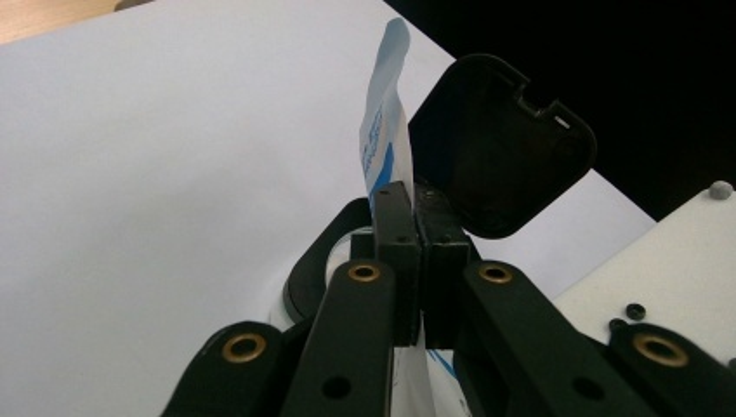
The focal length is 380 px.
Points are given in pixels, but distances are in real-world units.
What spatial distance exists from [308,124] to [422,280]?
0.811 ft

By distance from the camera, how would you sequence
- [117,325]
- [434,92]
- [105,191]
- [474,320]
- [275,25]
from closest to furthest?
[474,320]
[434,92]
[117,325]
[105,191]
[275,25]

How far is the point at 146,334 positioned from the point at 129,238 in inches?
2.26

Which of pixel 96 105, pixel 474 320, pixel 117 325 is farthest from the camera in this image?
pixel 96 105

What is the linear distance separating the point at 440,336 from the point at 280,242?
0.591ft

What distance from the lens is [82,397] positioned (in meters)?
0.178

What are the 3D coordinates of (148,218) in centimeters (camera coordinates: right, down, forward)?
(-13.4, 0.6, 22.9)

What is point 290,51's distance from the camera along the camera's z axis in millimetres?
348

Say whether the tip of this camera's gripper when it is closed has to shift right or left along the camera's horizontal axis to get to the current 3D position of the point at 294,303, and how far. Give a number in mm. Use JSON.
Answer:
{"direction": "left", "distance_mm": 40}

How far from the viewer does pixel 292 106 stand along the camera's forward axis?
31.5cm

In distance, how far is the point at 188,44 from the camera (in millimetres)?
309

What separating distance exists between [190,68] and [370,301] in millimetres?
297

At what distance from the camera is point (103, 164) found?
23.5 centimetres

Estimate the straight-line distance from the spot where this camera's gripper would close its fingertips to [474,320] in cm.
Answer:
4.5

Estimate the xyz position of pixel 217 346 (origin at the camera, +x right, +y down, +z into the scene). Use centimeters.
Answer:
(-2.4, 2.2, 6.1)

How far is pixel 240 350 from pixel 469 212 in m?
0.147

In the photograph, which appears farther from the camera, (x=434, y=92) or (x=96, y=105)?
(x=96, y=105)

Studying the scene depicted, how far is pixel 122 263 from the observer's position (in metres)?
0.212

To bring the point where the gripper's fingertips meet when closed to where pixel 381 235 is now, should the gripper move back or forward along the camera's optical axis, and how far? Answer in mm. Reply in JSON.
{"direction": "back", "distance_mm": 23}

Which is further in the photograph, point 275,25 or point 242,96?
point 275,25

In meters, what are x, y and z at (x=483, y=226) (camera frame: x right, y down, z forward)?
(0.058, 0.009, 0.188)

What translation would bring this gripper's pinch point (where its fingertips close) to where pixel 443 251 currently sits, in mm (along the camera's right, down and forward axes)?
(7, 8, -27)

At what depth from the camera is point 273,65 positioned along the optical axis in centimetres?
33.1

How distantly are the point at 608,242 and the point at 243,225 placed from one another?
344 millimetres

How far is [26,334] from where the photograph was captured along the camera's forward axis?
18.2 centimetres

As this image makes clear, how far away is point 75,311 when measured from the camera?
0.193m

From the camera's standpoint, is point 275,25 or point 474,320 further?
point 275,25
